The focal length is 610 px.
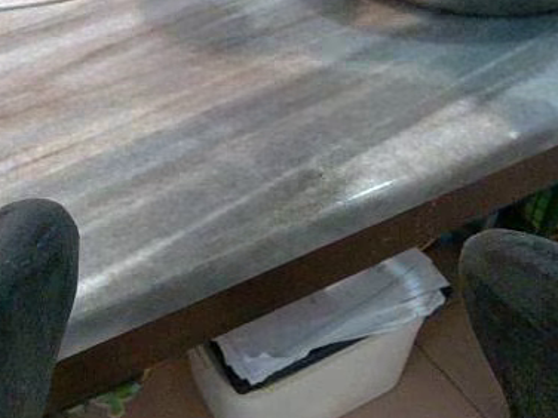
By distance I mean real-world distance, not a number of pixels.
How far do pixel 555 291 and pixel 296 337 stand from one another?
65.9 cm

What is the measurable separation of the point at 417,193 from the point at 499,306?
12.7cm

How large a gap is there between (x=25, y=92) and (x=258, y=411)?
584mm

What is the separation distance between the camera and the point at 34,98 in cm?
25.1

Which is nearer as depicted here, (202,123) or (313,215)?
(313,215)

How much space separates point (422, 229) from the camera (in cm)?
23.2

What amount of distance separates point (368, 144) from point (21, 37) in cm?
19.1

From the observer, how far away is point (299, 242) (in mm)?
198

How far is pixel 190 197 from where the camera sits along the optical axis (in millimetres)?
201

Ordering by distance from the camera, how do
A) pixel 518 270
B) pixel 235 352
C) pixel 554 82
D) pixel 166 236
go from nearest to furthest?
1. pixel 518 270
2. pixel 166 236
3. pixel 554 82
4. pixel 235 352

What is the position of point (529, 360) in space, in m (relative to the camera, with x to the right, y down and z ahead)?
(0.033, 0.020, 0.084)

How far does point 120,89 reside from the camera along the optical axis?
0.26 meters

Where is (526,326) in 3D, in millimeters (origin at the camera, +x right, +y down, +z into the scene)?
(33, 16, 84)

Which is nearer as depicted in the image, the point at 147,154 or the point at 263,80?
the point at 147,154

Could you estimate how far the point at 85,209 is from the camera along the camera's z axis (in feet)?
0.65

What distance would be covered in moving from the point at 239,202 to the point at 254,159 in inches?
0.93

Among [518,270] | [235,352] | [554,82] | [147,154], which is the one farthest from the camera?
[235,352]

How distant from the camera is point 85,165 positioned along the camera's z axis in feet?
0.70

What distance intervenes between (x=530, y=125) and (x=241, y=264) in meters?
0.13

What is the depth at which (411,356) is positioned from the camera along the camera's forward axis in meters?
0.99

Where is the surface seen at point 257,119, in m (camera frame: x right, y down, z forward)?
(-0.009, -0.036, 0.236)

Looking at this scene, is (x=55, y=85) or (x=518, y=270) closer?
(x=518, y=270)

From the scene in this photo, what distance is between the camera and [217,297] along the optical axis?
19.2 cm
